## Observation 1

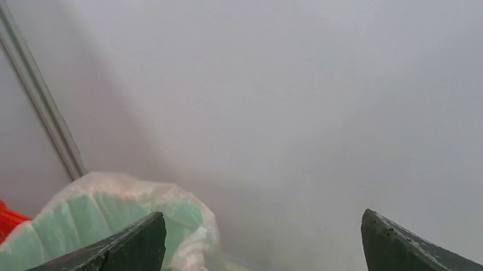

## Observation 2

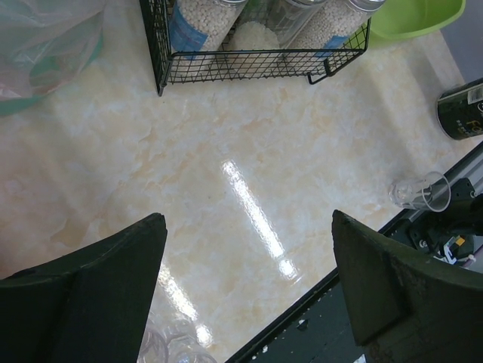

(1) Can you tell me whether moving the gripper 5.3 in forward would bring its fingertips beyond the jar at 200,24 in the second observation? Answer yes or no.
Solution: no
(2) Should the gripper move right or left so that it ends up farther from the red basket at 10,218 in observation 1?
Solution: right
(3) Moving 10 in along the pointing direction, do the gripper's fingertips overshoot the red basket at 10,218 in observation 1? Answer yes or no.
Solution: yes
